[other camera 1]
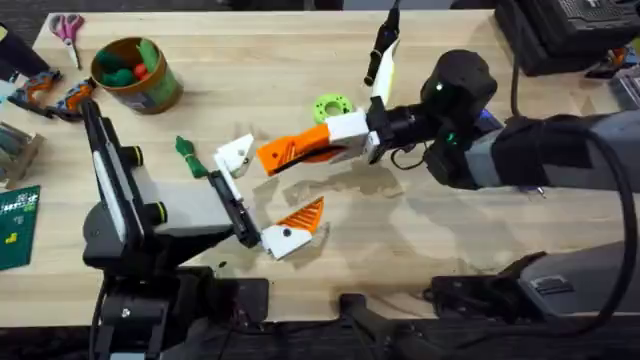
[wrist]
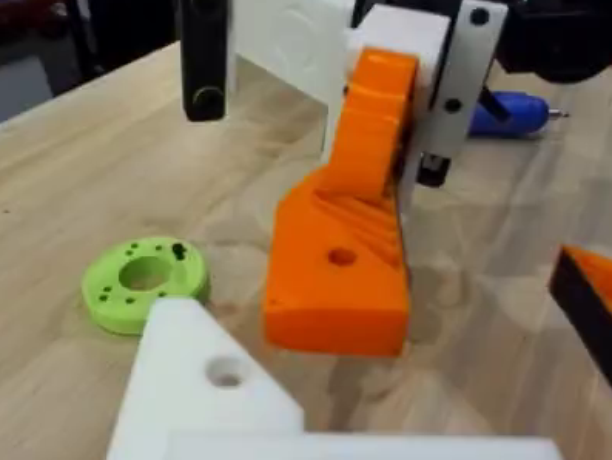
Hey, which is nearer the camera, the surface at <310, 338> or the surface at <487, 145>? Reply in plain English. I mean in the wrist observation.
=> The surface at <310, 338> is nearer the lens.
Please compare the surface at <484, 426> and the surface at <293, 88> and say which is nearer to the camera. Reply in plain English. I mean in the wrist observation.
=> The surface at <484, 426>.
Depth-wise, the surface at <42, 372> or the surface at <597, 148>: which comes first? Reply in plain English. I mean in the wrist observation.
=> The surface at <42, 372>, it seems.
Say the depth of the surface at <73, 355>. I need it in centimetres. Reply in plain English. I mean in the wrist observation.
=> Close to 37 cm.
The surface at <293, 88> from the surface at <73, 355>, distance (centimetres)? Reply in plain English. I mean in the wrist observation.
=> Close to 45 cm.
